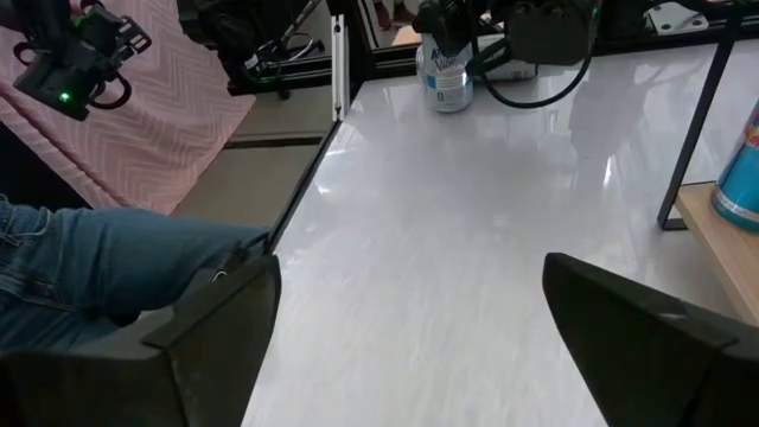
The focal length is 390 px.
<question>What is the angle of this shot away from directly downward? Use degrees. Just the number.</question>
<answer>46</answer>
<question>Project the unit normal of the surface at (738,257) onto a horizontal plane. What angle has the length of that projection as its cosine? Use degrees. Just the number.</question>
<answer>86</answer>
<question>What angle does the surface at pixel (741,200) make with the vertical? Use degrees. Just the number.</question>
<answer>1</answer>
